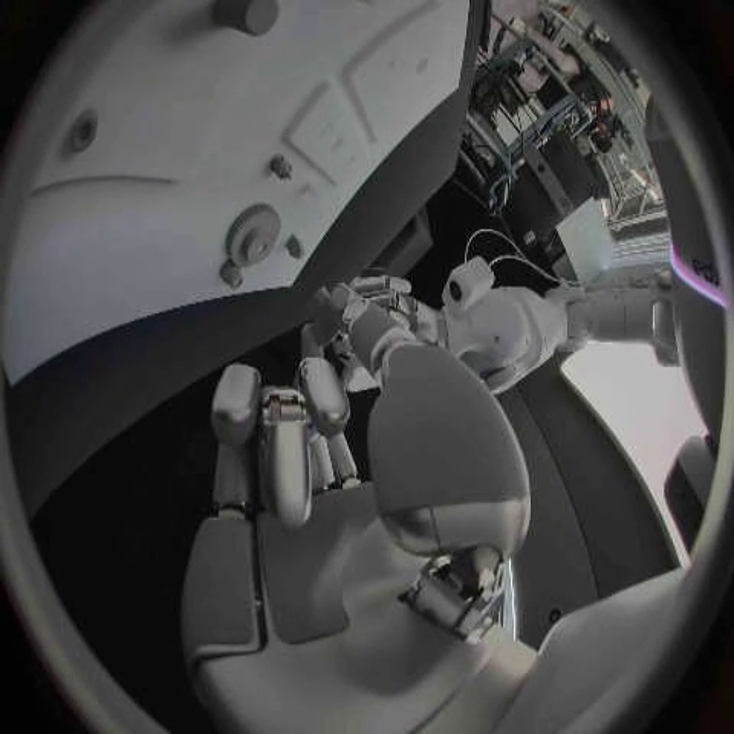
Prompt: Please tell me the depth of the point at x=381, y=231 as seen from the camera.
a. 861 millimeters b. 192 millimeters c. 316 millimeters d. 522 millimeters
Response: d

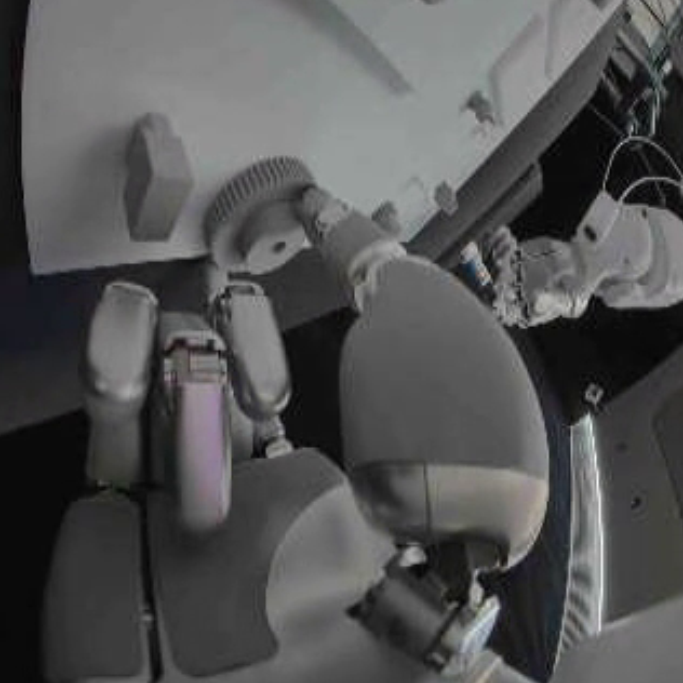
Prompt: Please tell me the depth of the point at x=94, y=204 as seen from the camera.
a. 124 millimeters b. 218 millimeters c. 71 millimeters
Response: c

